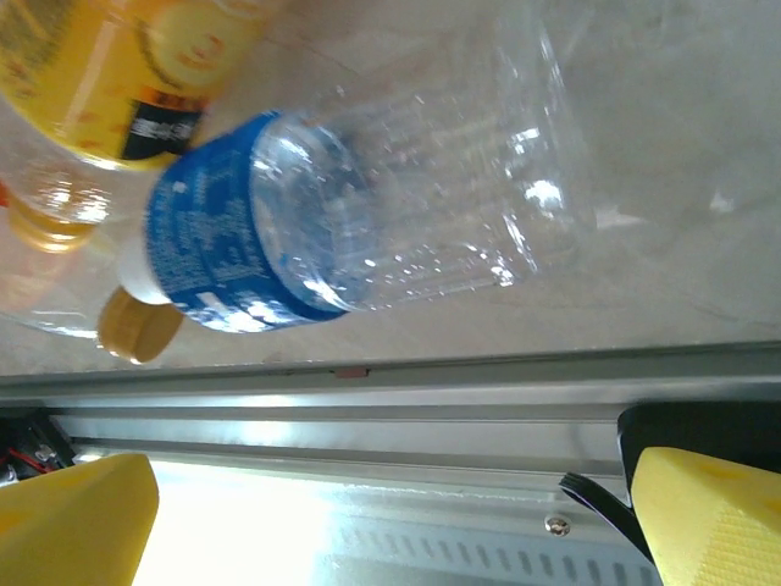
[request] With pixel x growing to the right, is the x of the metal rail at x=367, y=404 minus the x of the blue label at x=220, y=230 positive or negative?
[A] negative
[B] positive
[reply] [B] positive
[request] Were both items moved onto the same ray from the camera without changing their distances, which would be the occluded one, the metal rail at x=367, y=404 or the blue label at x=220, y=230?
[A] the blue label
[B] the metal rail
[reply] [B] the metal rail
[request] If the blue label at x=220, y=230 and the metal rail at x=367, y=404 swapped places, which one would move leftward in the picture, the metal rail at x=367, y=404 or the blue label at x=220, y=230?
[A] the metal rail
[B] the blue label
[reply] [A] the metal rail
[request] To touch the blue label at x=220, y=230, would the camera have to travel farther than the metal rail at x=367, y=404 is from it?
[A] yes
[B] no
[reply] [B] no
